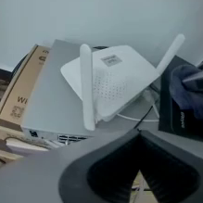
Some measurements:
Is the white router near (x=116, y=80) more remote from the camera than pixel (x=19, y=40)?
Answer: nope
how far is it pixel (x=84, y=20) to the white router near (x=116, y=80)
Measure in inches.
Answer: 8.0 inches
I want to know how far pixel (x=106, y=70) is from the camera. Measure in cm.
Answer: 24.8 centimetres
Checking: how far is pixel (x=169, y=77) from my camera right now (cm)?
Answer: 27.8 centimetres
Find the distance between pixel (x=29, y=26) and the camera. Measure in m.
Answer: 0.360 metres
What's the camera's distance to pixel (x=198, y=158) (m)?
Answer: 0.064 metres
